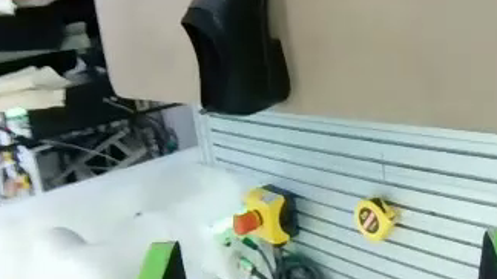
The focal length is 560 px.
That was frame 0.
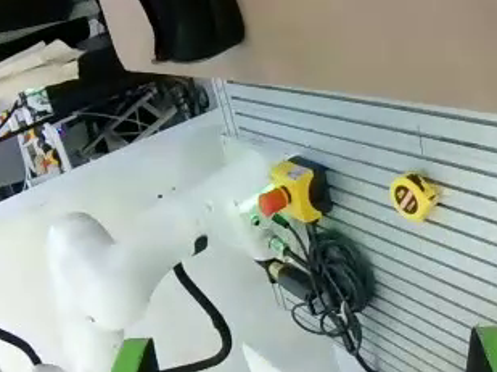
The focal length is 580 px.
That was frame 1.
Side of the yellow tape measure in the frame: right.
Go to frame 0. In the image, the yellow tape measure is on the right.
